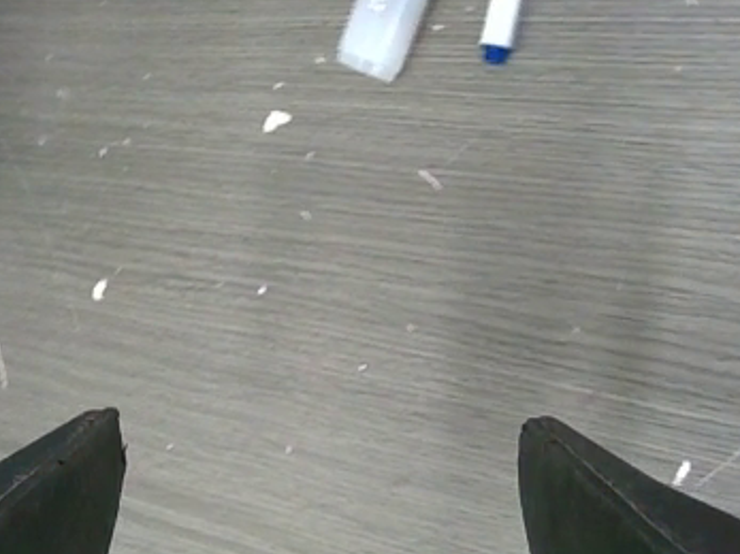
**Please verify whether the lens is less than 13 inches from point (679, 131).**
Yep.

**Give me the range from the camera to point (47, 148). Round it. Don't use digits.**
Fourteen inches.

**camera to point (561, 508) distance pls
Round it. Don't use digits.**
Five inches.

**Judging from the image, how far is point (679, 131) from point (561, 508)? Round it. Don't use digits.**
Seven inches.

**Point (600, 77) or point (54, 548): which one is farther away from the camera?**
Point (600, 77).

**Guess how far point (692, 261) is from the lens. Round it. Don't use digits.**
Ten inches.

**distance camera point (515, 92)
Round it. Don't use digits.**
Eleven inches.

**So how far is point (692, 261) from point (515, 92)? Round it. Don't use digits.**
Three inches.

